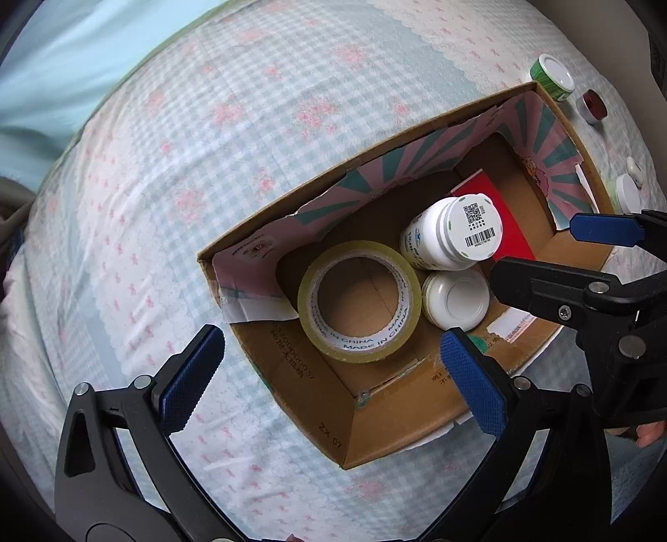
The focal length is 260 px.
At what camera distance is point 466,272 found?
6.78 inches

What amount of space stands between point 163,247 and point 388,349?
24.1cm

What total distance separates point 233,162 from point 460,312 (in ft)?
0.80

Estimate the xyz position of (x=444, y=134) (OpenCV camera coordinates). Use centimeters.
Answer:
(7.3, -8.2, 14.5)

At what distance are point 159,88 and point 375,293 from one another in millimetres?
411

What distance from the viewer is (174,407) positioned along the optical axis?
61mm

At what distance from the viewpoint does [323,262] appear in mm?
181

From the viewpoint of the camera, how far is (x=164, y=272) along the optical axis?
9.04 inches

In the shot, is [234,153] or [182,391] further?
[234,153]

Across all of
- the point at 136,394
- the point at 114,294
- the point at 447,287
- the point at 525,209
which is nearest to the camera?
the point at 136,394

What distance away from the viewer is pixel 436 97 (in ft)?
0.73

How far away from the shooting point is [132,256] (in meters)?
0.23

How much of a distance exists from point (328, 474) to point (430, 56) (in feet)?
1.63

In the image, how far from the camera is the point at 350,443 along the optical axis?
0.14 metres

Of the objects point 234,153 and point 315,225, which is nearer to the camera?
point 315,225

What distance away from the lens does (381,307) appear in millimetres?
208

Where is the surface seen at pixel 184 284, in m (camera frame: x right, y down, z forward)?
(-0.151, 0.027, 0.227)

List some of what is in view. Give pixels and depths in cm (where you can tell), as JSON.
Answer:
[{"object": "white-lidded jar", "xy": [455, 298], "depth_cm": 17.1}, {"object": "white lid", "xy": [552, 75]}, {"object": "open cardboard box", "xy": [397, 412], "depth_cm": 15.5}, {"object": "red carton", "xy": [515, 241], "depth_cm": 17.5}, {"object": "small red-capped jar", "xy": [591, 104]}, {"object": "white bottle", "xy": [438, 241], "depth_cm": 13.5}]
